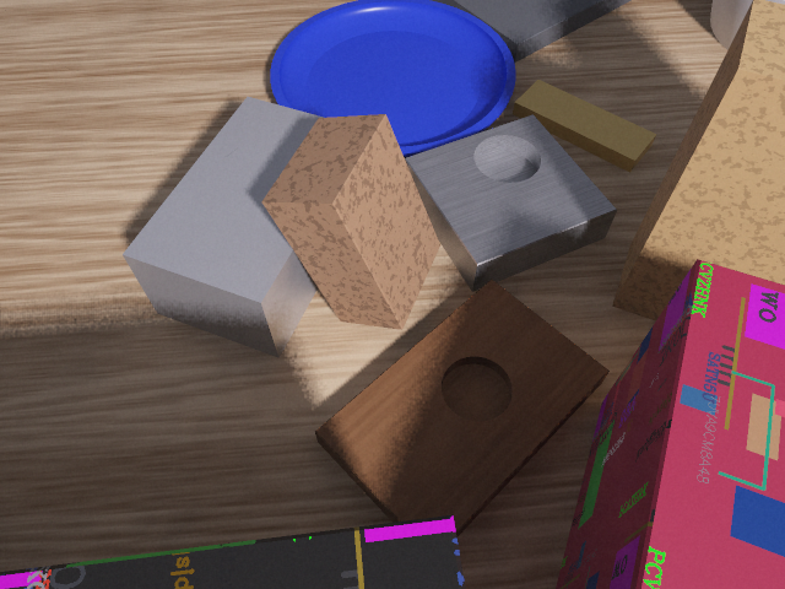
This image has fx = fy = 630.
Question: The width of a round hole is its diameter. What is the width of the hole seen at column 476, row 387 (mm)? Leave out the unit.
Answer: 28

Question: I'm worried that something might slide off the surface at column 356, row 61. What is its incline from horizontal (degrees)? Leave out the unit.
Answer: 0

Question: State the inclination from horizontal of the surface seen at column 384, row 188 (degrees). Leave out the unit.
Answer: 69

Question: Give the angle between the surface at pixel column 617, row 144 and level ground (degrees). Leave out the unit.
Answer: 1

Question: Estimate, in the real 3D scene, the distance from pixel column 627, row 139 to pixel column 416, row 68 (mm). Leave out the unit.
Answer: 126

